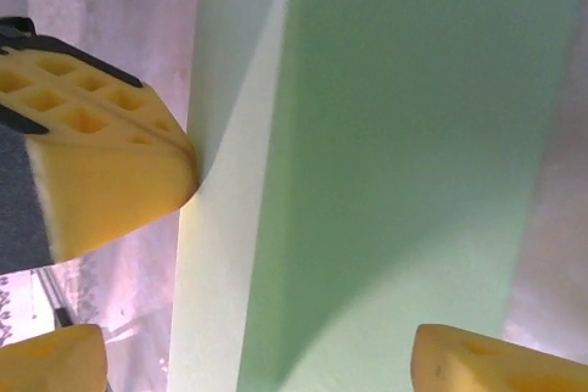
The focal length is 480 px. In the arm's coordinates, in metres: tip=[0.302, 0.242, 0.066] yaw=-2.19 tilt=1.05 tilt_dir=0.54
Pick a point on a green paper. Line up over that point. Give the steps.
Green paper: pixel (431, 22)
Spot straight below the gripper: (441, 293)
Gap right in the picture ≈ -0.005 m
Gap up in the picture ≈ 0.069 m
Picture right, in the arm's axes = (cos(yaw), sin(yaw)) = (cos(-2.19), sin(-2.19)) = (-0.580, -0.814)
Picture up, in the arm's axes = (-sin(yaw), cos(yaw)) = (0.814, -0.580)
Move = gap right * picture right + gap up * picture up = -0.005 * (-0.580, -0.814) + 0.069 * (0.814, -0.580) = (0.059, -0.036) m
New position = tip + move = (0.302, 0.242) + (0.059, -0.036) = (0.361, 0.206) m
Distance to move = sqrt(0.059^2 + (-0.036)^2) = 0.069 m
Lined up already (within 0.02 m)? 0.069 >= 0.02, so no
